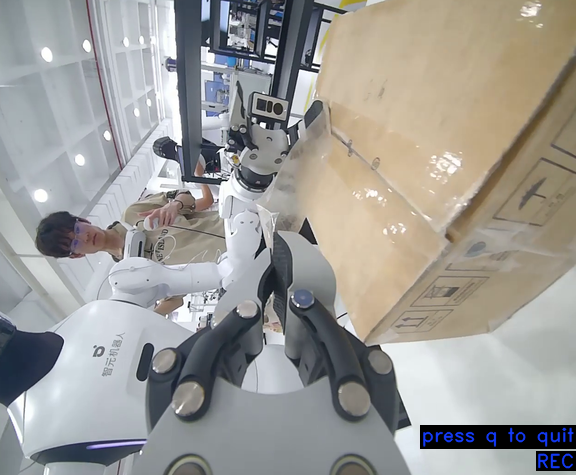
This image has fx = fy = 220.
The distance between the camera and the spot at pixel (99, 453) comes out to 311 millimetres.
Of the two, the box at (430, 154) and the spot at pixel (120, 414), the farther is the spot at pixel (120, 414).
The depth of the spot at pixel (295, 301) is 83 millimetres.
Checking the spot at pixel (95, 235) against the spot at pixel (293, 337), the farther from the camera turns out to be the spot at pixel (95, 235).
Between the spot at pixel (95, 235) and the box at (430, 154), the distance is 1225 millimetres.
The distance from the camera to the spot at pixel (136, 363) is 377 millimetres.
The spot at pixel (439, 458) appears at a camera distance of 279 millimetres.
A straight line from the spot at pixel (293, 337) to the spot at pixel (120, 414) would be 433 millimetres long.
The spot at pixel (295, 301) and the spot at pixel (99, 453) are 492 millimetres apart.
